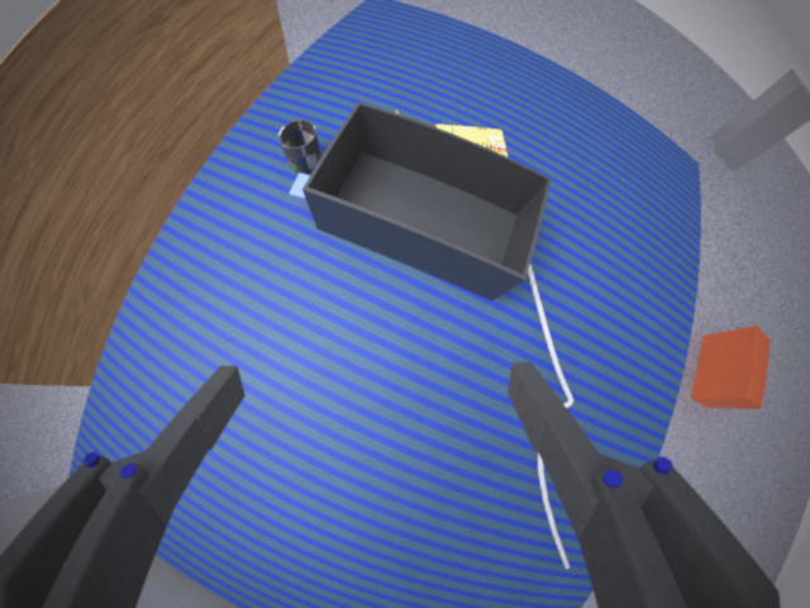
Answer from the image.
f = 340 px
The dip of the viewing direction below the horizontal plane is 78 deg.
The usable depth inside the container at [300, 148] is 2 inches.
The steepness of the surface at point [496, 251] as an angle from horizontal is 1 deg.
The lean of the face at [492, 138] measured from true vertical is 90 deg.
